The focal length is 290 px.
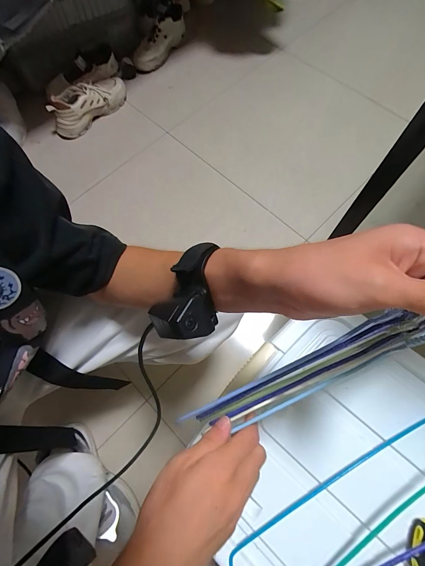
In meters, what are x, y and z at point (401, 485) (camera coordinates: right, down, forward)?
(0.236, 0.254, 0.361)

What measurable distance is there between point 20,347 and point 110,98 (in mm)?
996

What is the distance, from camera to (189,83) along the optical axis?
3.548ft

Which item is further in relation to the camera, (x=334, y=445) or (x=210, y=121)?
(x=210, y=121)

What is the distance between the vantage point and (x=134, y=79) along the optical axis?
109.8 cm

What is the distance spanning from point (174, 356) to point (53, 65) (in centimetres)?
112.1

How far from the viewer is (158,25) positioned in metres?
1.05

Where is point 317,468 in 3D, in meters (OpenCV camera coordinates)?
(0.135, 0.239, 0.373)

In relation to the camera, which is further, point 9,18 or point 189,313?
point 9,18

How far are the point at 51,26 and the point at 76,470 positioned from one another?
1.27 metres

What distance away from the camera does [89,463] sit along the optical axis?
1.758ft

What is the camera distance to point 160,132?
100.4 centimetres

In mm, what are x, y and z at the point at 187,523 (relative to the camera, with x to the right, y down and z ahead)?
(-19, 185, 222)

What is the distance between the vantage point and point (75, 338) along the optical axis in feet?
1.35

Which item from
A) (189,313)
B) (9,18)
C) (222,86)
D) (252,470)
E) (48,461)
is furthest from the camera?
(222,86)

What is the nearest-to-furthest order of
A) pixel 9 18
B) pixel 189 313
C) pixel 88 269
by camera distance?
pixel 189 313 → pixel 88 269 → pixel 9 18

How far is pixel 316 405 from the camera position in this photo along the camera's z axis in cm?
39.5

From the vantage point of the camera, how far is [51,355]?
0.41 m

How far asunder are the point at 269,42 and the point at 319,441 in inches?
54.20

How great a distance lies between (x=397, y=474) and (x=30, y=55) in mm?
1440

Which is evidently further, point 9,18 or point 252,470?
point 9,18

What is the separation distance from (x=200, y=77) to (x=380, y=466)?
1258 mm

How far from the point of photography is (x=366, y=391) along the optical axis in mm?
398
